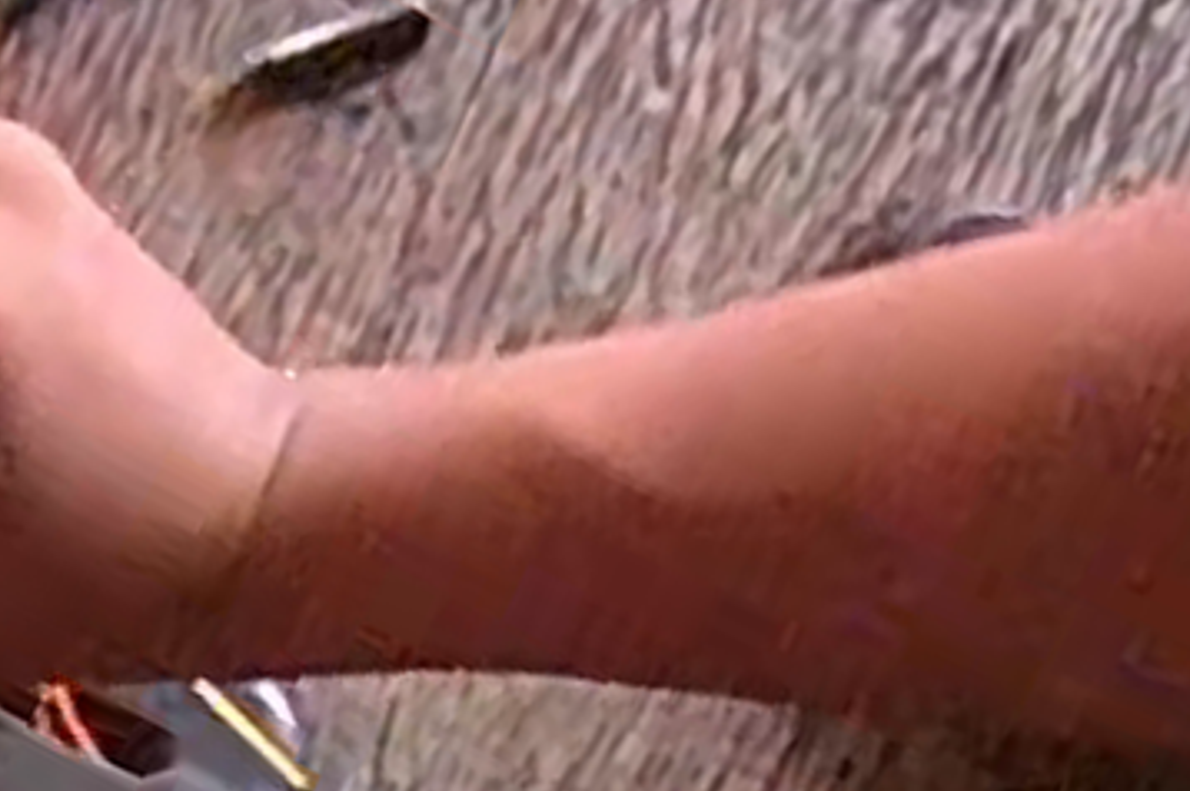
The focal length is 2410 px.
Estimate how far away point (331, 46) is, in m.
0.74
